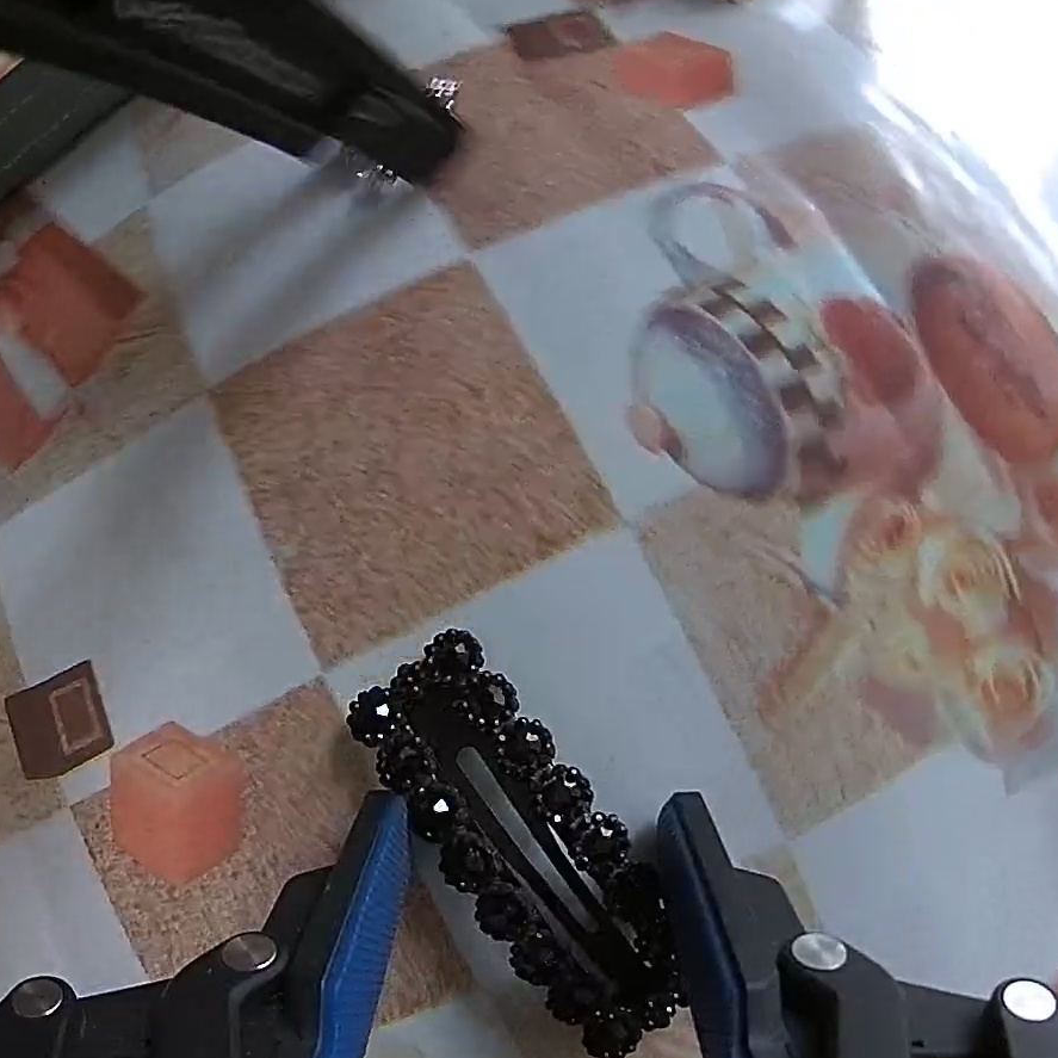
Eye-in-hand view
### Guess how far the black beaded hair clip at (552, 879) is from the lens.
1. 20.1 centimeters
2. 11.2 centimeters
2. 11.2 centimeters

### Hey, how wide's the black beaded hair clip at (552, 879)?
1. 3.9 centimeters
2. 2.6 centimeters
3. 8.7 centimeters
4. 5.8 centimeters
2. 2.6 centimeters

